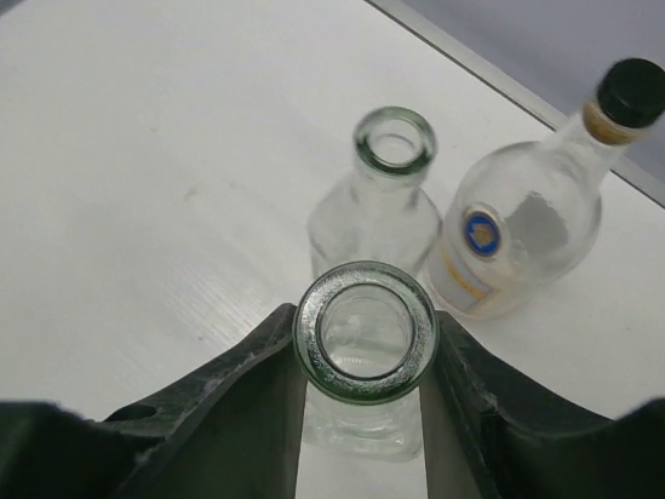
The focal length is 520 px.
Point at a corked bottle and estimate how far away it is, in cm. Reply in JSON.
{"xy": [517, 230], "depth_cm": 28.7}
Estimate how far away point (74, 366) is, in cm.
39.1
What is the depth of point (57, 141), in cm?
45.0
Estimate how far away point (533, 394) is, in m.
0.087
